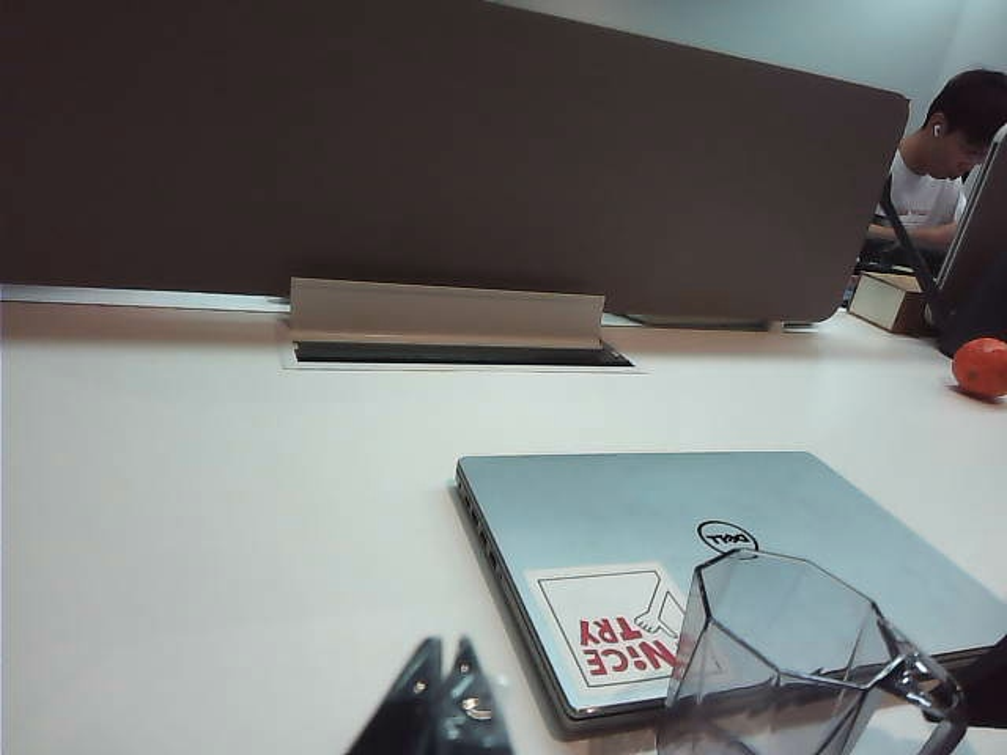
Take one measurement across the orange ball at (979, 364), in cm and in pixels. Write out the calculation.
True size ≈ 7.7 cm
Endpoints: (979, 338), (979, 398)
Size in the image = 398 − 338 = 60 px
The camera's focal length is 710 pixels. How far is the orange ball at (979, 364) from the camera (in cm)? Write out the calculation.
Distance = focal length × true size / size in the image = 710 × 7.7 / 60 = 91.1 cm
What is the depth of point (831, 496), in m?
0.559
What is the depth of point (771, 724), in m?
0.258
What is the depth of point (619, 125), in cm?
80.3
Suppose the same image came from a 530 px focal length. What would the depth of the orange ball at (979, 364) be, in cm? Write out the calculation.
Distance = focal length × true size / size in the image = 530 × 7.7 / 60 = 68.0 cm
